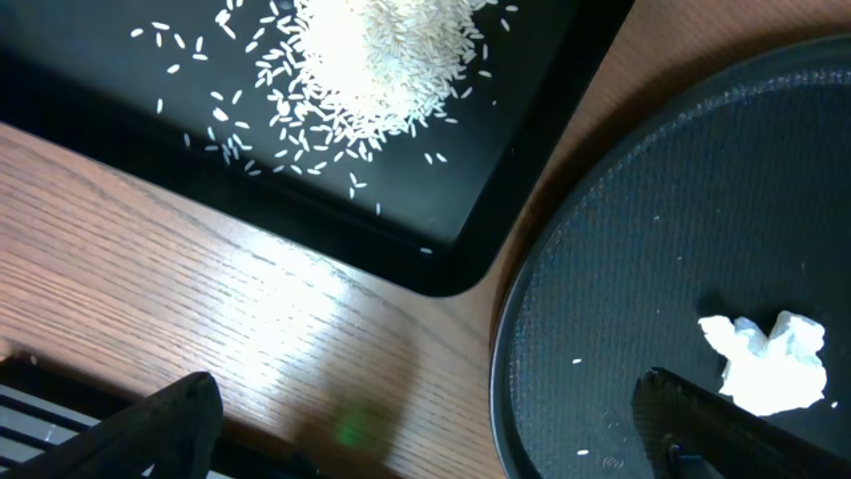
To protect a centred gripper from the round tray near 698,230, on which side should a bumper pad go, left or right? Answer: right
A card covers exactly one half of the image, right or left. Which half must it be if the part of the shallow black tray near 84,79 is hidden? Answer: left
